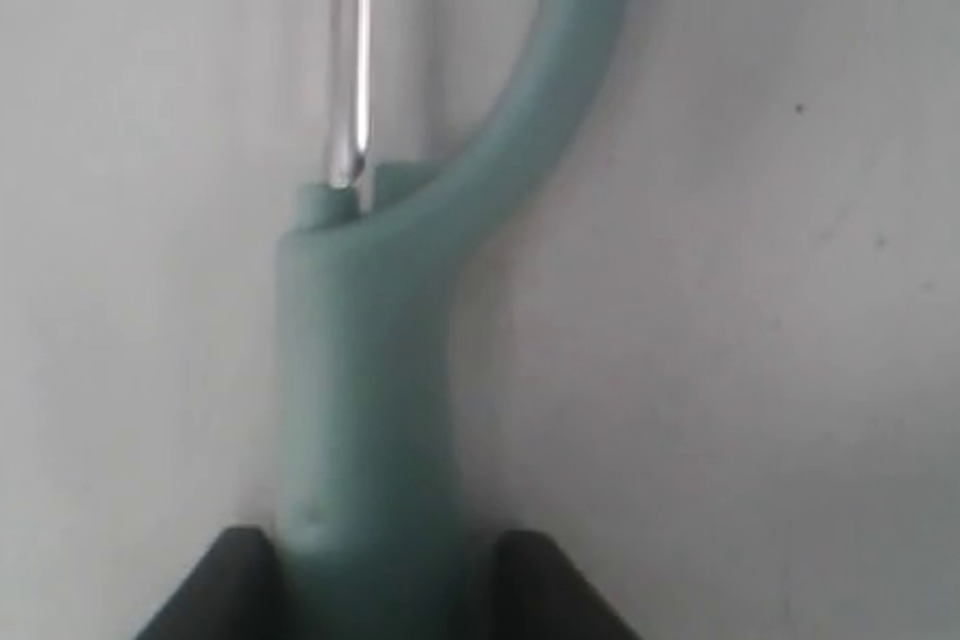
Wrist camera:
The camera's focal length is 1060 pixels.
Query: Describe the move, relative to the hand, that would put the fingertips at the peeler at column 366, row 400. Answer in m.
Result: left 0.001, up 0.030, back 0.008
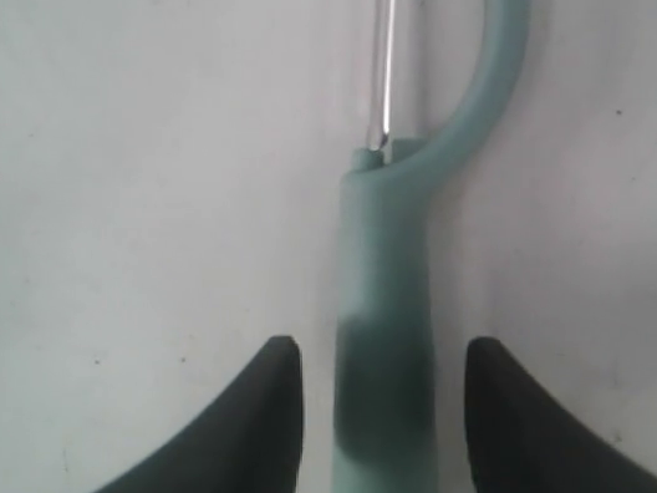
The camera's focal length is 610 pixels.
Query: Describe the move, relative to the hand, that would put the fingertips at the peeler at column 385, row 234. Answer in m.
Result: right 0.002, up 0.028, forward 0.009
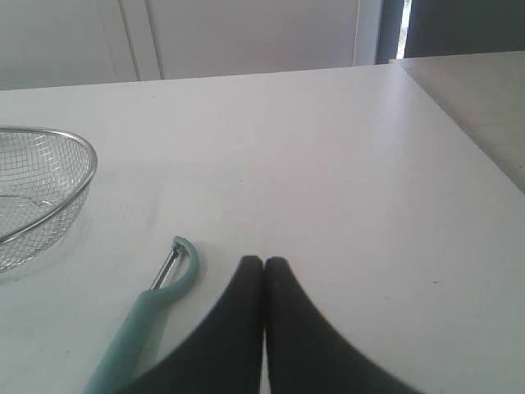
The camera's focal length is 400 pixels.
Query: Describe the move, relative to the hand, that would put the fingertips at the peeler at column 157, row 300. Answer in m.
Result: left 0.076, down 0.119, forward 0.153
